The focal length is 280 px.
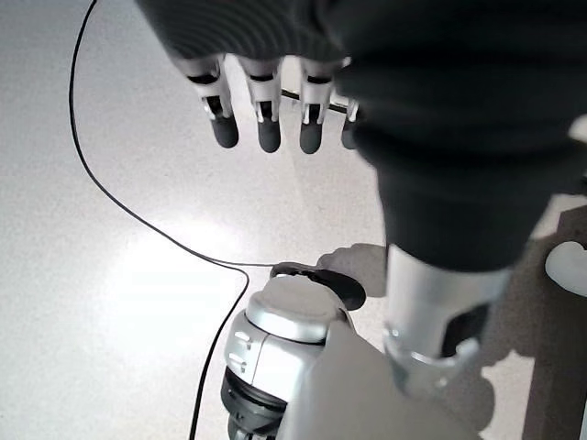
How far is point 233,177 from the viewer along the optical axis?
61.7 centimetres

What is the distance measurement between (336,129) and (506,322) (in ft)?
1.696

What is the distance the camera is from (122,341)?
21.89 inches

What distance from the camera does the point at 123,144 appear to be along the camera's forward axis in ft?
2.074

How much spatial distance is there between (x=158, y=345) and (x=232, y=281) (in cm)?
18.4

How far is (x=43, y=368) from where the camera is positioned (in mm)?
550

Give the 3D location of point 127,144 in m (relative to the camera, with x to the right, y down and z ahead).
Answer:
(-0.356, -0.217, 0.632)

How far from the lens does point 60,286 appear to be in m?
0.581

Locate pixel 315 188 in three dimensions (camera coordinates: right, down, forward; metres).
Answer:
(0.057, -0.118, 0.611)

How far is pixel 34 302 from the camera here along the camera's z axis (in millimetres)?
577

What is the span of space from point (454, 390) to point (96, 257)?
75.2cm

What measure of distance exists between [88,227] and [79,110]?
27.6cm

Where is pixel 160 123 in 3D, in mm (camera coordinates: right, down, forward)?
(-288, -267, 638)

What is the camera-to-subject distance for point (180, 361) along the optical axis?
21.58 inches

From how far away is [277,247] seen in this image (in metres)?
0.591

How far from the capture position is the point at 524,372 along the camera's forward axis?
53.2cm

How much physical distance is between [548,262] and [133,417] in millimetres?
841

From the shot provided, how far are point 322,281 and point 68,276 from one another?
51.8 centimetres
